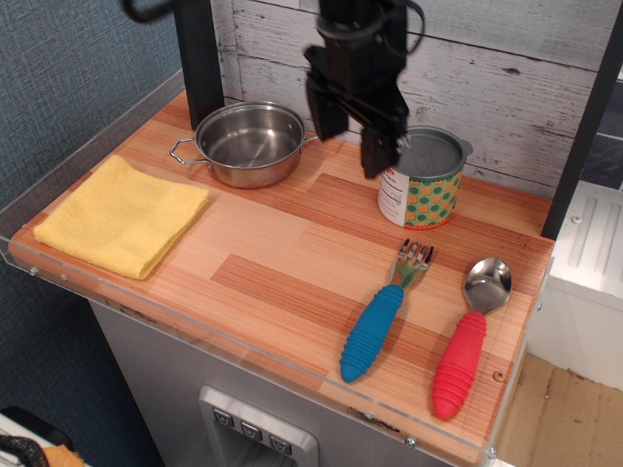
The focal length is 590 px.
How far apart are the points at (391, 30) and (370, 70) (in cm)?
2.7
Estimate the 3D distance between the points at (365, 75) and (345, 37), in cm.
3.6
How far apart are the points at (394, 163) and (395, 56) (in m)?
0.076
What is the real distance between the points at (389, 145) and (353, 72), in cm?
5.3
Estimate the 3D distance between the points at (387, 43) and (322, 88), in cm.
6.5
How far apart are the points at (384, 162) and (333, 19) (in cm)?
10.8
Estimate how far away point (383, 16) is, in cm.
35.6
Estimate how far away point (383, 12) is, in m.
0.359
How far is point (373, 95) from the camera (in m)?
0.377
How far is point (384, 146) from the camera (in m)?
0.388
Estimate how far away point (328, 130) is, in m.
0.447
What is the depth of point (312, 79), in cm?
41.8
